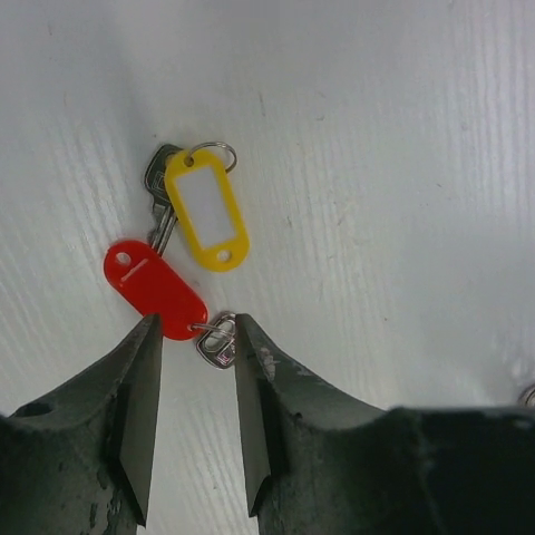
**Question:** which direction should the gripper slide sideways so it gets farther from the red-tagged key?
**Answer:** right

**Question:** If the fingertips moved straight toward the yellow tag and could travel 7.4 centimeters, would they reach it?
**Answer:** Yes.

